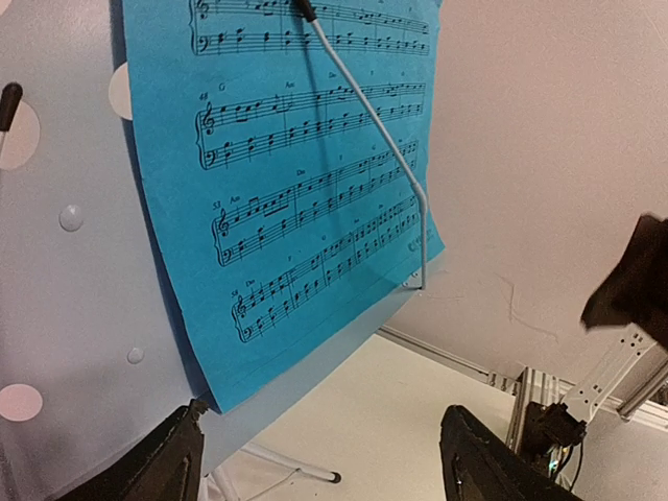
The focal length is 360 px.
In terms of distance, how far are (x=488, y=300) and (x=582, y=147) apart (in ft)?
1.158

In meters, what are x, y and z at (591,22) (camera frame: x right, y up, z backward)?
(0.398, 0.331, -0.354)

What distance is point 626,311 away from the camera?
0.146m

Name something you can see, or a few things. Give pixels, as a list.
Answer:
- thin wire page holder [390,139]

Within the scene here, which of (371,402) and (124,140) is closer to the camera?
(124,140)

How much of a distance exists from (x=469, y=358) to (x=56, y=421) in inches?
32.05

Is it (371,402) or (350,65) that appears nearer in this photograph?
(350,65)

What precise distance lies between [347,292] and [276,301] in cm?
5.5

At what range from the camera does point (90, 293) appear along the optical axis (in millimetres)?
106

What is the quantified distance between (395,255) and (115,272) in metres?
0.181

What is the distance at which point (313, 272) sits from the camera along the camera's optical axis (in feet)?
0.614

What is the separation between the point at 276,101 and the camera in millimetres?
138

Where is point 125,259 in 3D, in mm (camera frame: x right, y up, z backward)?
(-71, -5, -113)

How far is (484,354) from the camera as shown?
73.1cm

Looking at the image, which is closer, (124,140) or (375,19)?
(124,140)

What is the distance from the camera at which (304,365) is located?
189 mm

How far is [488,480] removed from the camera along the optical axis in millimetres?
61

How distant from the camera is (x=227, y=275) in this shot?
0.145m
